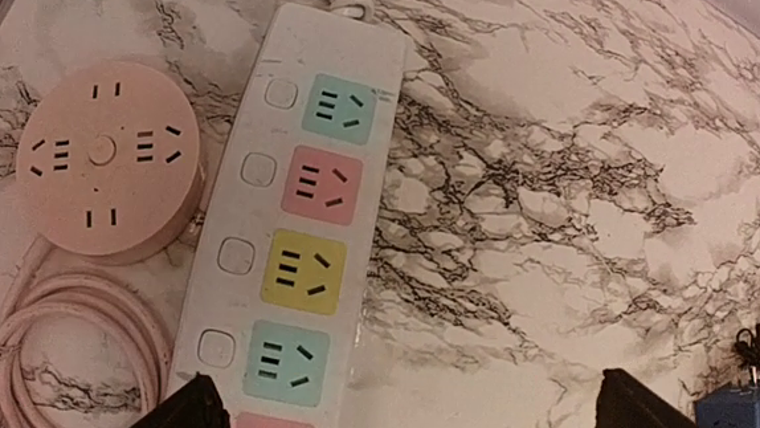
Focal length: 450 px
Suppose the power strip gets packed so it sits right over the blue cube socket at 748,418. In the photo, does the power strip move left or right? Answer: right
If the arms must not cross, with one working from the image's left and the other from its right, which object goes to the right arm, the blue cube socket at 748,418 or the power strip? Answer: the blue cube socket
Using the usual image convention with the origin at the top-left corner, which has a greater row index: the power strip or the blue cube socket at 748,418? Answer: the blue cube socket
